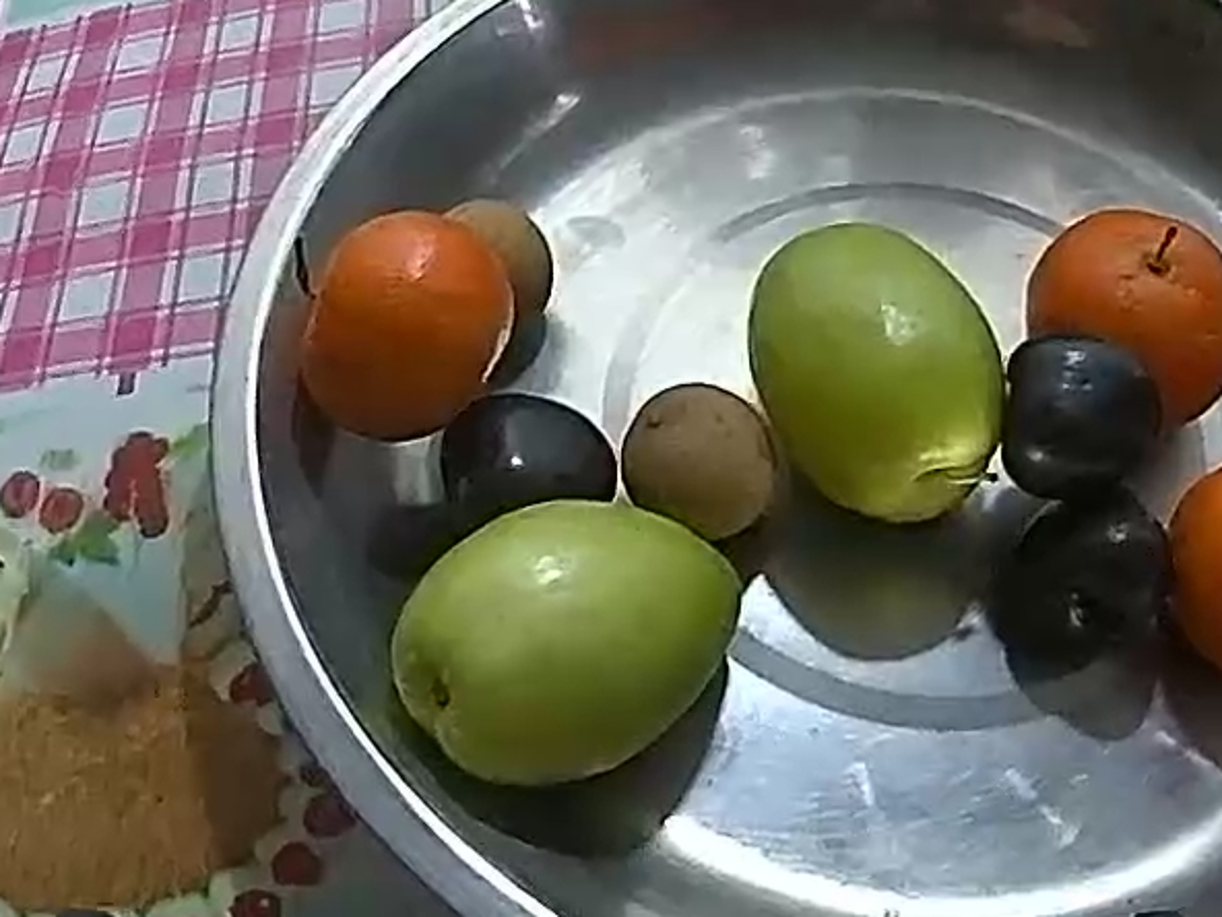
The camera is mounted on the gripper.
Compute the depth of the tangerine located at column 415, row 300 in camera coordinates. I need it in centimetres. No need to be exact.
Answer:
18 cm
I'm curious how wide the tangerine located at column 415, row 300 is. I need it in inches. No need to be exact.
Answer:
1 in
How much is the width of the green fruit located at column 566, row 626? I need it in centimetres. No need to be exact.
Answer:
4 cm
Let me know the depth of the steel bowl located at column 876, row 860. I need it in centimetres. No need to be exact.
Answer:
18 cm
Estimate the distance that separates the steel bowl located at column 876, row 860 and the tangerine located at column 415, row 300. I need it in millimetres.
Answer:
107 mm
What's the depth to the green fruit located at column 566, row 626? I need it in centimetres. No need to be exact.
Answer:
16 cm
